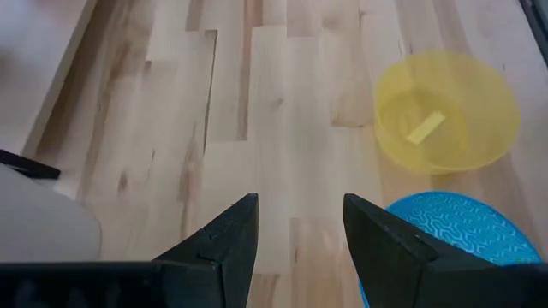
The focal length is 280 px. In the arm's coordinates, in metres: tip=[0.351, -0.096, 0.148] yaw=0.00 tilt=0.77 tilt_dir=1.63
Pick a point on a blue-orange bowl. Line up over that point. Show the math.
Blue-orange bowl: pixel (453, 231)
Spot straight below the gripper: (298, 247)
Error right in the image: about 0.107 m
Error up in the image: about 0.003 m
Image right, in the arm's axes = (cos(yaw), sin(yaw)) = (cos(0.00), sin(0.00)) = (1.000, 0.000)
Image up, in the arm's axes = (-sin(yaw), cos(yaw)) = (0.000, 1.000)
Move = error right * image right + error up * image up = 0.107 * (1.000, 0.000) + 0.003 * (0.000, 1.000) = (0.107, 0.003) m
Target = tip + move = (0.351, -0.096) + (0.107, 0.003) = (0.458, -0.093) m
Length of the move = sqrt(0.107^2 + 0.003^2) = 0.107 m
Lined up to begin with (within 0.02 m)? 0.107 >= 0.02, so no
